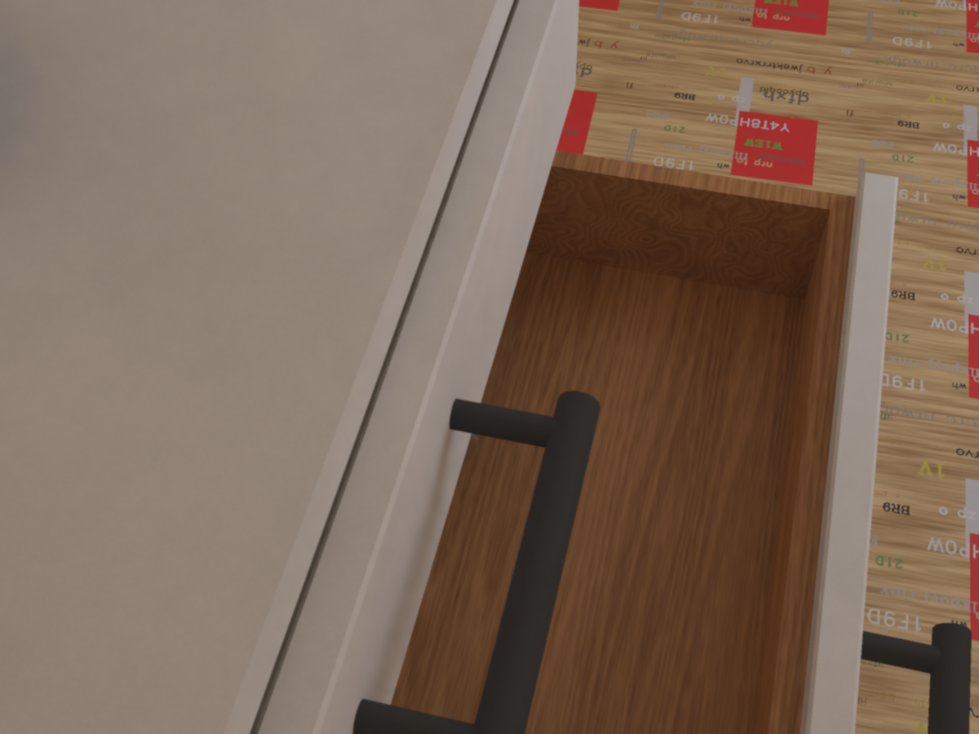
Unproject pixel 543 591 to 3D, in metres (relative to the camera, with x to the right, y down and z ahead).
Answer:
(0.012, 0.050, 0.284)

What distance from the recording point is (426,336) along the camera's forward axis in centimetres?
29.4

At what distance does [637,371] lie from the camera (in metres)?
0.459

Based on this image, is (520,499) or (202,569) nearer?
(202,569)

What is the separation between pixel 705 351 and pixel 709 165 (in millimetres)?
441

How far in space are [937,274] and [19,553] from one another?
0.692 metres

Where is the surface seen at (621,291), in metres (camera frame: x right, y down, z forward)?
(0.050, -0.029, 0.481)

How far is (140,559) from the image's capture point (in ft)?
0.796

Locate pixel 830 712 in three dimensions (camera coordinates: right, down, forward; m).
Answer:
(0.086, 0.087, 0.322)

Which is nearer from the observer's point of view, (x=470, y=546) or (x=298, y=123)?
(x=298, y=123)

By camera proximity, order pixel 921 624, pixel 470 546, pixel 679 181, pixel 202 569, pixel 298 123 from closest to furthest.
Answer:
pixel 202 569
pixel 298 123
pixel 470 546
pixel 679 181
pixel 921 624

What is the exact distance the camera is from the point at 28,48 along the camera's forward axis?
33.1 centimetres

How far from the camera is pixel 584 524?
16.64 inches

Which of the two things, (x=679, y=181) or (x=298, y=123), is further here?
(x=679, y=181)

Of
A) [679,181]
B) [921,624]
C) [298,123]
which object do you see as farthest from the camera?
[921,624]

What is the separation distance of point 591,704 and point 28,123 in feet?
0.754

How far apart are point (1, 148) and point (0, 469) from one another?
93mm

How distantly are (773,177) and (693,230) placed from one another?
43.3 cm

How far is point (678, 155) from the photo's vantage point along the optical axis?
2.898ft

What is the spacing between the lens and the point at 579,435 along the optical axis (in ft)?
1.009

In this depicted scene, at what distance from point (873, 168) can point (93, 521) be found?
0.730m

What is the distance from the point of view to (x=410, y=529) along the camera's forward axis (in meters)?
0.291

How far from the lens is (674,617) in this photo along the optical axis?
1.320 feet
